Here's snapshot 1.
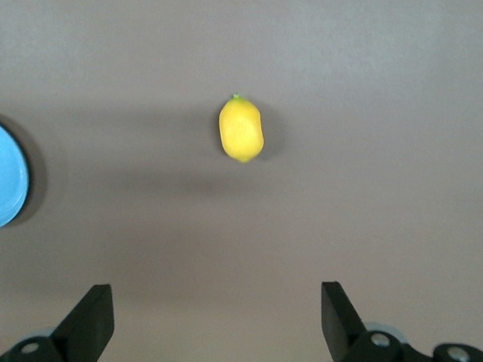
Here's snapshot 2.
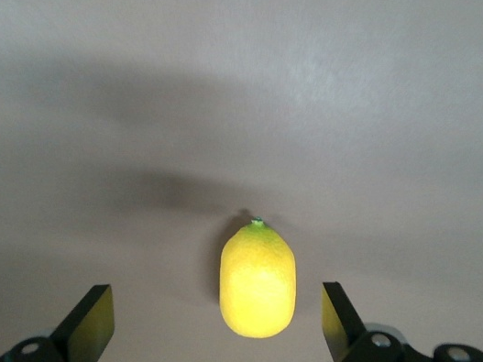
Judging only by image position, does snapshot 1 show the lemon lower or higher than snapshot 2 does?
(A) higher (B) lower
(A) higher
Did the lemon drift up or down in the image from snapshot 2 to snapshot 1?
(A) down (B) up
(B) up
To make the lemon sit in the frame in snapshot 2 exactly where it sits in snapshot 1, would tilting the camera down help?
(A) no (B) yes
(B) yes
